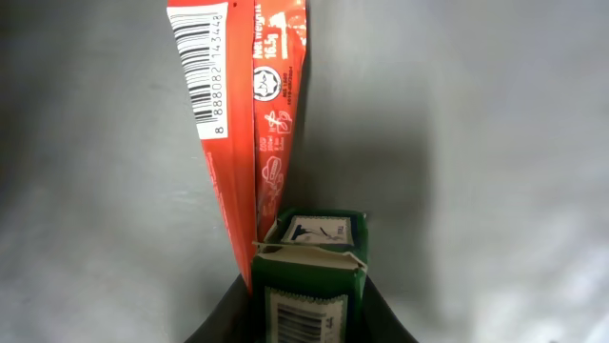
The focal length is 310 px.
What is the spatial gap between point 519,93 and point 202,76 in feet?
0.323

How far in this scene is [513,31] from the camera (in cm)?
9.5

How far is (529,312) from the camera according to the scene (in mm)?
115

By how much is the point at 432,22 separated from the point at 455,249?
75 millimetres

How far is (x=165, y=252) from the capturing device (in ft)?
0.330

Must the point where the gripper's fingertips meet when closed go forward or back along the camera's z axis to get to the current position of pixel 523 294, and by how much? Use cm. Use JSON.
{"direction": "forward", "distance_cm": 1.8}

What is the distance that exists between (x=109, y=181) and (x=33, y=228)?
0.093ft

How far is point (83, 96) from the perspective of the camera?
89 millimetres

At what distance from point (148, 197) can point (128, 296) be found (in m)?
0.036

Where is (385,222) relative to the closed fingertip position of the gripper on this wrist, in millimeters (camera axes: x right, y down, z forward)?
(28, -17, 9)

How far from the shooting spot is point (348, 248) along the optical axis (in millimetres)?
77

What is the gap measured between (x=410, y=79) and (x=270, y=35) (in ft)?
0.147

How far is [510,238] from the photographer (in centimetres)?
10.9

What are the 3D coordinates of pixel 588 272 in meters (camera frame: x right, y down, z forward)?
(0.105, 0.037, 0.113)

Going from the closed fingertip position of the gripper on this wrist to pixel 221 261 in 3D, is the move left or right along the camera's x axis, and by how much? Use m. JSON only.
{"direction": "left", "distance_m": 0.027}

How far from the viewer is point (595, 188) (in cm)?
10.7

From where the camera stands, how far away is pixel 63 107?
0.089 meters

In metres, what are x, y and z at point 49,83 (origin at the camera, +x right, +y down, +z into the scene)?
(-0.073, -0.025, 0.087)

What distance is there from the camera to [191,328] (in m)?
0.107

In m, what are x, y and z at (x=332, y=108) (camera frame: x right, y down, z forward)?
(0.009, -0.020, 0.096)

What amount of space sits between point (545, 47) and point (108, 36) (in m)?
0.133

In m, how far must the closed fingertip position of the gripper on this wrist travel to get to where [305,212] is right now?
0.021
